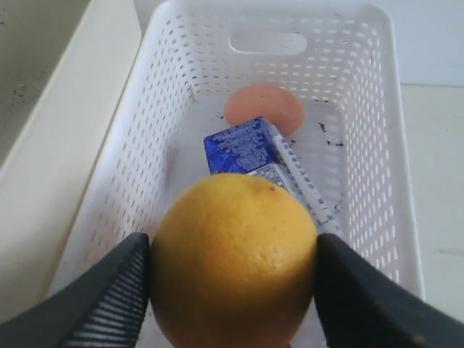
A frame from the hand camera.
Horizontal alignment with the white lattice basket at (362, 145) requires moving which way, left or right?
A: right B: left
A: right

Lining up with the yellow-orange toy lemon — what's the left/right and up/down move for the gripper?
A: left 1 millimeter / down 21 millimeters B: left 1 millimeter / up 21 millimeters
B: left 1 millimeter / up 21 millimeters

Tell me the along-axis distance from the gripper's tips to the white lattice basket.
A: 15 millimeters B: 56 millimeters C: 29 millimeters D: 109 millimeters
D: 109 millimeters

